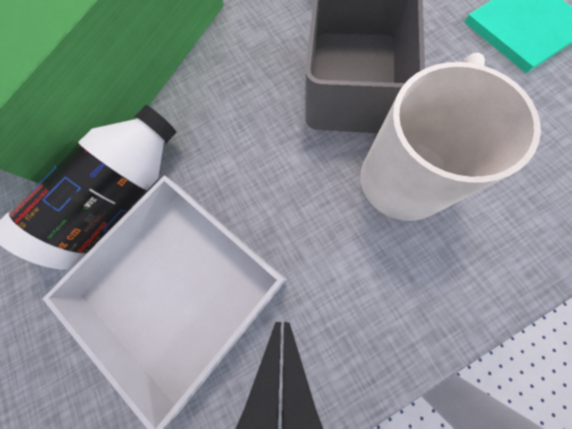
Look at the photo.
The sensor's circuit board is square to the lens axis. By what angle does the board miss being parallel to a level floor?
about 15 degrees
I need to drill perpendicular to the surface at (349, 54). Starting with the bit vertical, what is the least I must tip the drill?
about 0 degrees
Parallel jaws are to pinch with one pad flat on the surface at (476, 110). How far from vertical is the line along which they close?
about 90 degrees
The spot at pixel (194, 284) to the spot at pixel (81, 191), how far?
about 10.2 centimeters
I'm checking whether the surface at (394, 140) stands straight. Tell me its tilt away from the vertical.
about 1 degree
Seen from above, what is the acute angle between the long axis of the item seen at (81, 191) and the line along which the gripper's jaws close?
about 55 degrees
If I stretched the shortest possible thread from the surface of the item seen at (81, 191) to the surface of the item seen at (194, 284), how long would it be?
about 0.6 centimeters
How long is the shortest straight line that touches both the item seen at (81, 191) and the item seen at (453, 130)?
about 16.1 centimeters
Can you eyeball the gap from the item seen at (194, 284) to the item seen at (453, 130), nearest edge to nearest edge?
about 9.4 centimeters
